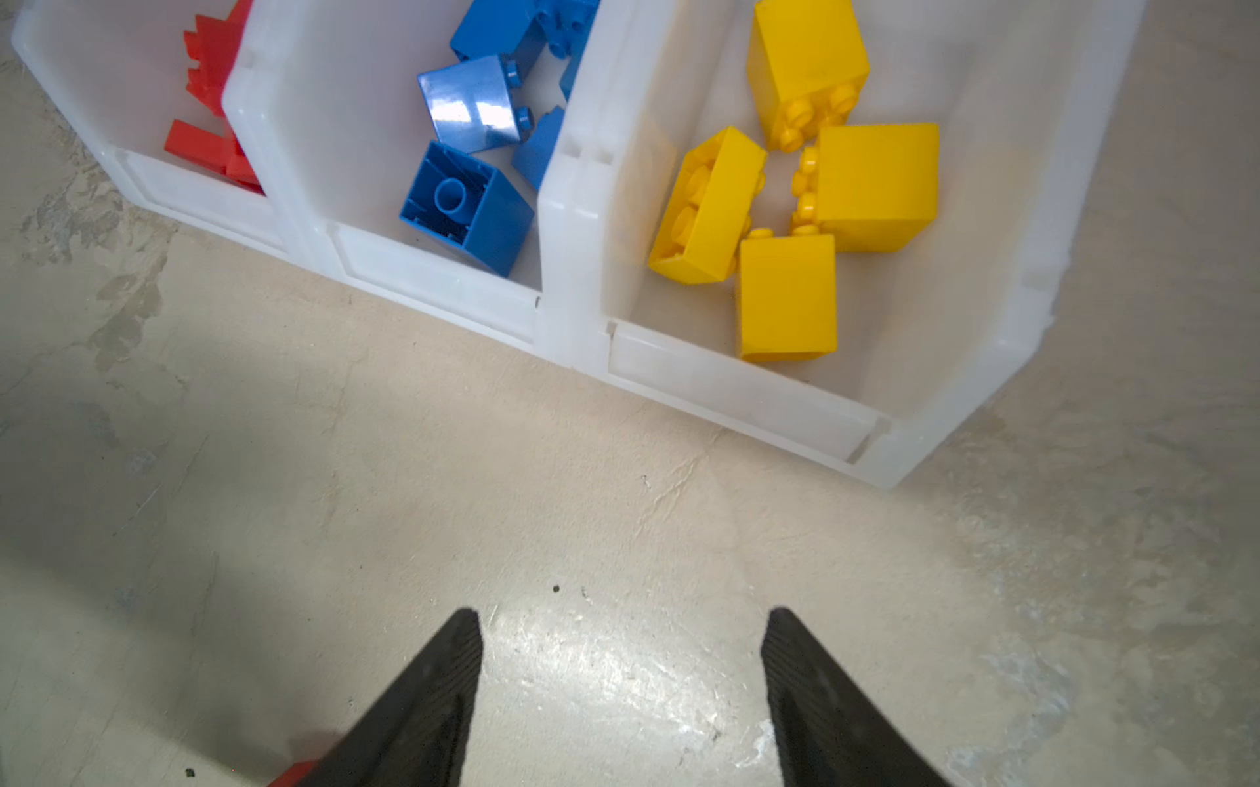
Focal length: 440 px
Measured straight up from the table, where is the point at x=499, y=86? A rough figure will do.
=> 3 cm.
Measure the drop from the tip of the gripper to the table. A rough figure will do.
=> 10 cm.
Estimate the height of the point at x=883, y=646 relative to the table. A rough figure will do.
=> 0 cm.
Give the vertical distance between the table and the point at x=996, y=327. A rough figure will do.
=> 8 cm.
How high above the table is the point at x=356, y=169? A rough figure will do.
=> 4 cm.
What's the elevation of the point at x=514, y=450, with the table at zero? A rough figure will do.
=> 0 cm.
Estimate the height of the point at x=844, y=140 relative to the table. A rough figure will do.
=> 4 cm.
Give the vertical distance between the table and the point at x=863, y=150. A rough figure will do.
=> 4 cm.
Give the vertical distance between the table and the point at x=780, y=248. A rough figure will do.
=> 4 cm.
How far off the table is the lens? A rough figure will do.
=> 20 cm.
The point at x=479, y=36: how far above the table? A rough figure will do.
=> 2 cm.
